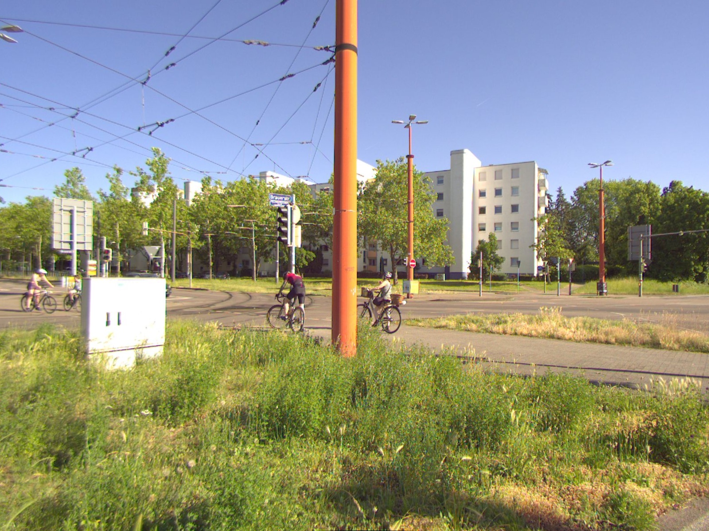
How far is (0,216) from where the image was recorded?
69734 mm

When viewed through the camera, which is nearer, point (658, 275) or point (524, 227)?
point (658, 275)

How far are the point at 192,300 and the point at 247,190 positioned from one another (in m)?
32.2

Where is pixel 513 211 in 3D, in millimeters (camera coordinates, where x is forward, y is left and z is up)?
(69930, -25810, 8391)

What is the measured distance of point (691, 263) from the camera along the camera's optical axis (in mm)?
55726

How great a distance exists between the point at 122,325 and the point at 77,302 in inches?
27.9

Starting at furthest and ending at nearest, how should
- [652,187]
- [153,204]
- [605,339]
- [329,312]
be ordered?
1. [652,187]
2. [153,204]
3. [605,339]
4. [329,312]

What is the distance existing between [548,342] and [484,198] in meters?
66.4

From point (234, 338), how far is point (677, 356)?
8093 mm

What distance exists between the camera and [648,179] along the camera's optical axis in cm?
7462

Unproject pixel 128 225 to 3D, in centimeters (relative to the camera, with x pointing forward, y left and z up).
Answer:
(7256, 3688, 620)

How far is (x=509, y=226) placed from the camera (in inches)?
2766

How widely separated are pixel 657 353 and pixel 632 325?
1987 millimetres

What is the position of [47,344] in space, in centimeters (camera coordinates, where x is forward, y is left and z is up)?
(649, 446, -111)

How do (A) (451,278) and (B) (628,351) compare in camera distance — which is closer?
(B) (628,351)

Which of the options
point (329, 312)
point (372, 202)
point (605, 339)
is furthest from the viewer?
point (372, 202)

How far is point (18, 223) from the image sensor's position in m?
63.3

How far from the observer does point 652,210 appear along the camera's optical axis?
61.9 meters

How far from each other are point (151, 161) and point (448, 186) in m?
47.9

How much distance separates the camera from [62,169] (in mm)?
55816

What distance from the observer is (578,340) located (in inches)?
384

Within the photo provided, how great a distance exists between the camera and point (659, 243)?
5756 centimetres

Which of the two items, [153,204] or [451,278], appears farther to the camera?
[451,278]
